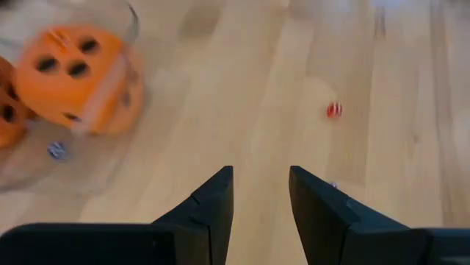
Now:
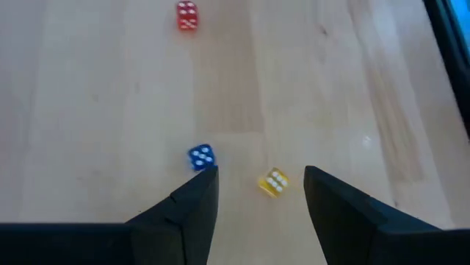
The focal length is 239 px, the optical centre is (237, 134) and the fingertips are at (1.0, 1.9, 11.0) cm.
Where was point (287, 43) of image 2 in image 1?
[388, 140]
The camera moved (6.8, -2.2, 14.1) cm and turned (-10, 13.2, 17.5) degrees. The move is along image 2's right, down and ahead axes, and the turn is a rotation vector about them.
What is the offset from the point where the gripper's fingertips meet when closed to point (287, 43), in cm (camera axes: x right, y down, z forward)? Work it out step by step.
Match in image 1: (388, 140)
Lens distortion: small, but the shift is too small to rely on once the turn is undone
Depth by eye ≈ 20.2 cm
Right of the camera = (x - centre x) × depth / focal length = (287 - 237) × 20.2 / 239 = 4.2 cm
Down from the camera = (y - centre y) × depth / focal length = (43 - 134) × 20.2 / 239 = -7.7 cm
From the fingertips = (right, down, depth) - fingertips = (4.2, -7.7, 20.2) - (1.0, 1.9, 11.0) = (3.2, -9.6, 9.2) cm
Would closing now pinch that exact spot? no
